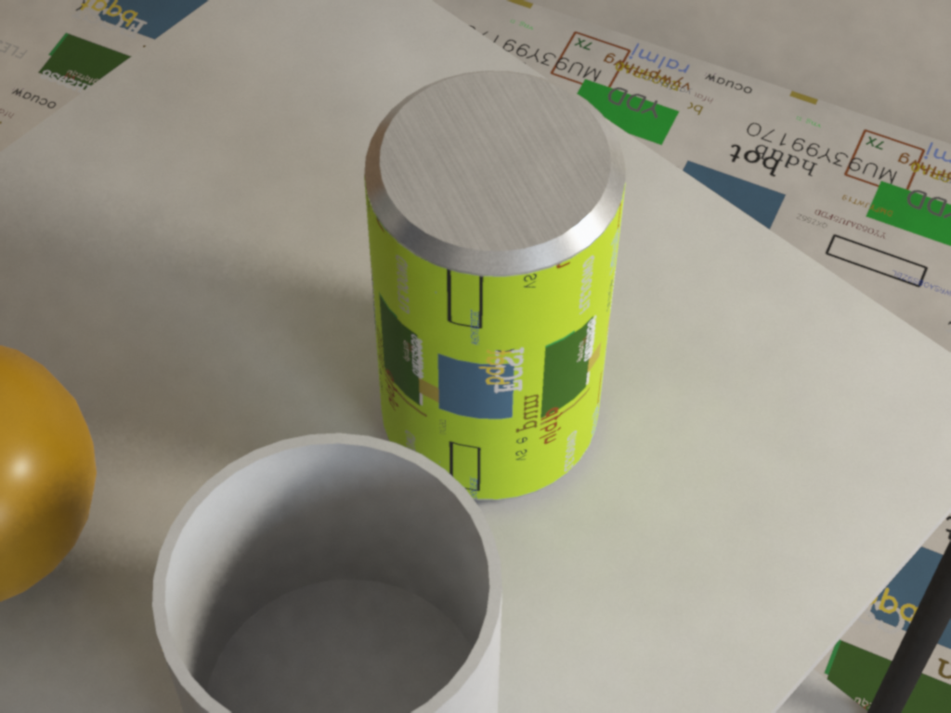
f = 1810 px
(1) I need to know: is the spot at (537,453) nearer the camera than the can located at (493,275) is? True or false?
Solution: False
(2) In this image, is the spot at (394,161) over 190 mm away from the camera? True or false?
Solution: True
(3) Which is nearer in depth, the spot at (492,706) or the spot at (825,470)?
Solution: The spot at (492,706)
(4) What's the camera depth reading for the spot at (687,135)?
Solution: ~1279 mm
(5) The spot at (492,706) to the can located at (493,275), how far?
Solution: ~114 mm
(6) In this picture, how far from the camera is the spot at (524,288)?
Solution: ~445 mm
